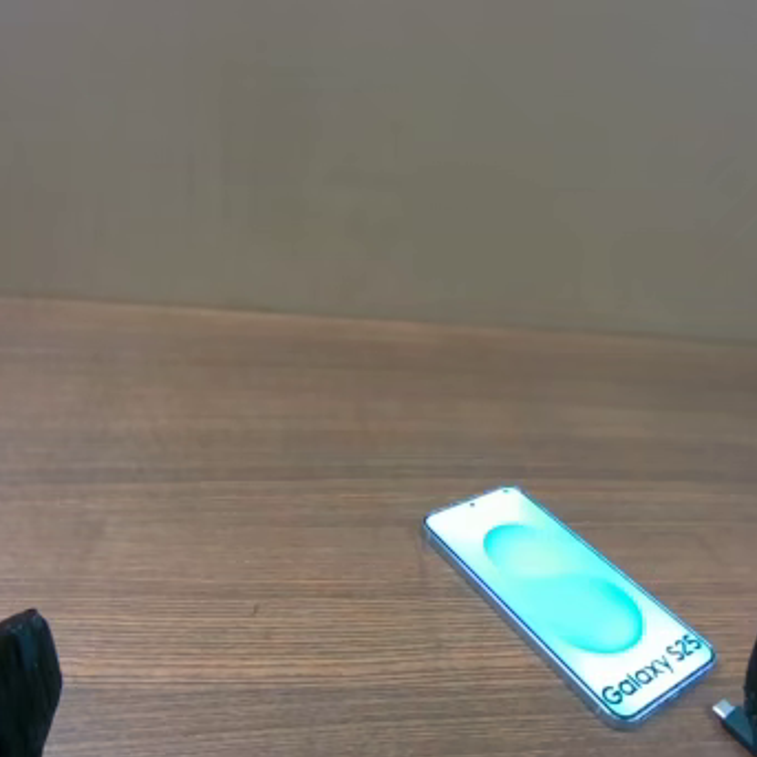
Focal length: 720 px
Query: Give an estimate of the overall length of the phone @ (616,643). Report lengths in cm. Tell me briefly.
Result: At its longest, the phone @ (616,643) measures roughly 14.4 centimeters.
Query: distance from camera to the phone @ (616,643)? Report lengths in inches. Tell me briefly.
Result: The distance from the camera to the phone @ (616,643) is 12.9 inches.
